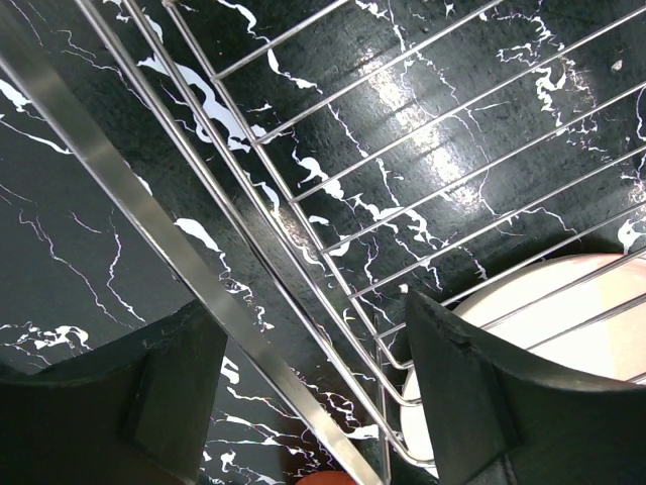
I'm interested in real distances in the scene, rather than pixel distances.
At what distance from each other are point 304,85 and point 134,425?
15.6 cm

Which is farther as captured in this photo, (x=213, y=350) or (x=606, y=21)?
(x=606, y=21)

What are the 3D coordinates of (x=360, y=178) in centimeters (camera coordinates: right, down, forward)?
(1.9, -3.5, 20.4)

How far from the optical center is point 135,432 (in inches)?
2.88

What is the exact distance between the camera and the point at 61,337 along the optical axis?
8.95 inches

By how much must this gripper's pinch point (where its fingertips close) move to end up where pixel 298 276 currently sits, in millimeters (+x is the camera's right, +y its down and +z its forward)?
(-13, -2, 75)

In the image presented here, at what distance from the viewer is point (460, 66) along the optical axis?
0.18 m

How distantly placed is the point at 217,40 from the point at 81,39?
57mm

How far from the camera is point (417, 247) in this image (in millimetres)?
224

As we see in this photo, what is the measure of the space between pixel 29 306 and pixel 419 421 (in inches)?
9.87

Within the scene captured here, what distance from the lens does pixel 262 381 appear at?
0.26 meters

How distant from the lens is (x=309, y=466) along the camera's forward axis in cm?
29.5

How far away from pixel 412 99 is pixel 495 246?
99mm

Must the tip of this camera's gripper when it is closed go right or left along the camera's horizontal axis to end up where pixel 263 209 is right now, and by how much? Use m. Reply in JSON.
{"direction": "left", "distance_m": 0.030}

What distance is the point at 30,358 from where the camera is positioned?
231mm

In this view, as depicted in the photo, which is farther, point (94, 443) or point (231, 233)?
point (231, 233)

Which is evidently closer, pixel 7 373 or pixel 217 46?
pixel 217 46

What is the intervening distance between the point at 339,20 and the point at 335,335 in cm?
17.1

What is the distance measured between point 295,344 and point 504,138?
0.17 metres

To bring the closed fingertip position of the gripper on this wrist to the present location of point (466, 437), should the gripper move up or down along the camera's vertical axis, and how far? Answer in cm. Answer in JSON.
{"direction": "down", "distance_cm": 2.5}

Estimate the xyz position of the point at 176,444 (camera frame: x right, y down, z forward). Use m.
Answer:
(-0.036, 0.048, 0.095)

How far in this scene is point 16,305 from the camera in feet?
0.71

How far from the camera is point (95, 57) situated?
0.17 meters

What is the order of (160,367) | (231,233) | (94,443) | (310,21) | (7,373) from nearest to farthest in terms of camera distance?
(94,443) < (160,367) < (310,21) < (231,233) < (7,373)

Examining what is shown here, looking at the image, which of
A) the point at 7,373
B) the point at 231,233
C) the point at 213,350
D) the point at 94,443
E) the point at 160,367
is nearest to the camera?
the point at 94,443

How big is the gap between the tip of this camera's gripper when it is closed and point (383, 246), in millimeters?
82

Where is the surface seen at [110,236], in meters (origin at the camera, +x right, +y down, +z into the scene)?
(-0.112, -0.005, 0.204)
